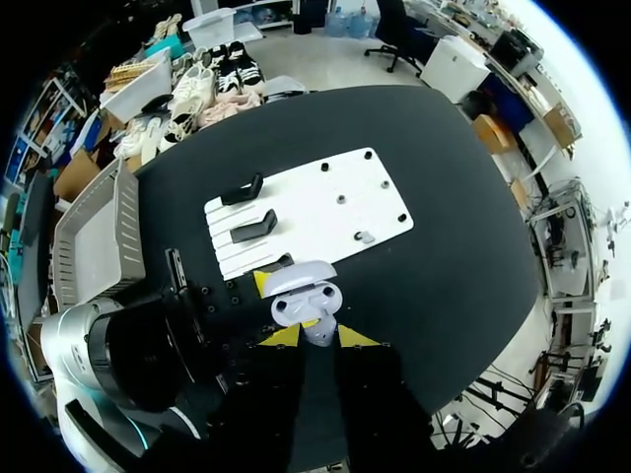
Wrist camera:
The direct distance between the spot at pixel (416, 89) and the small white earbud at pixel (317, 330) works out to 0.620 meters.
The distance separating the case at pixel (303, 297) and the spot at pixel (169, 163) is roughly 0.394 meters.
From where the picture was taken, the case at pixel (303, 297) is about 0.127 meters away.
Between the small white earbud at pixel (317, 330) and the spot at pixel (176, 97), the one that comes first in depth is the small white earbud at pixel (317, 330).
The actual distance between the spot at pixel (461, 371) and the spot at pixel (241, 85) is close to 1.106 meters.
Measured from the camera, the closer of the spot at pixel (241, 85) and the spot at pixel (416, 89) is the spot at pixel (416, 89).
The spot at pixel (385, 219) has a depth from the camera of 0.307 meters.
